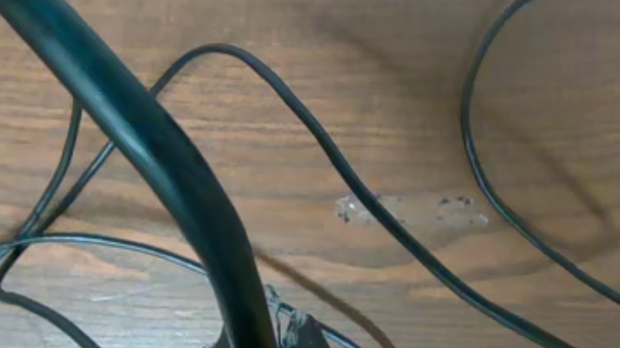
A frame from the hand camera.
Depth to the spot at pixel (478, 125), please.
A. 16 cm
B. 32 cm
-> B
How far does the spot at pixel (397, 335) lie from the point of view of this shot?
A. 8 cm
B. 20 cm
C. 30 cm
D. 13 cm
-> C
What's the distance between the spot at pixel (478, 125) and the spot at pixel (397, 335)?
A. 5 cm
B. 12 cm
C. 8 cm
-> B
Straight-line distance, the spot at pixel (570, 35) to the spot at pixel (59, 274)?
A. 31 cm
B. 15 cm
C. 7 cm
D. 66 cm
-> A
